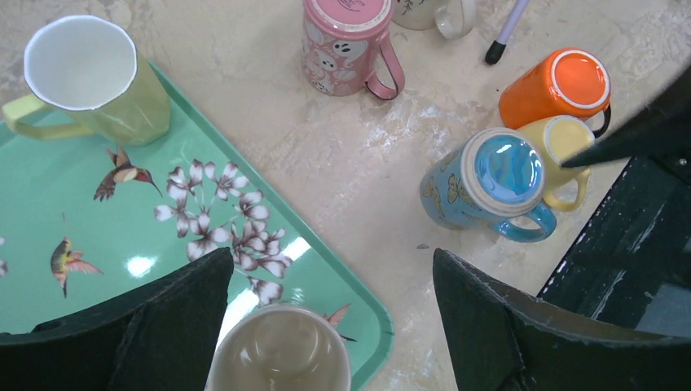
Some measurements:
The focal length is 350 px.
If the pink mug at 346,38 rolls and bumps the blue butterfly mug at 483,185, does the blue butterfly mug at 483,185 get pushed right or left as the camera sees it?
right
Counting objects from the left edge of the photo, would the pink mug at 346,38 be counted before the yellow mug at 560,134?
yes
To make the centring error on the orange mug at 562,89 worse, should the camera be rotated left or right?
left
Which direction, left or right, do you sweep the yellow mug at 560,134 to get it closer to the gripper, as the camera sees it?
left
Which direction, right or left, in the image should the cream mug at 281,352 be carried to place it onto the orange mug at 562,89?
right
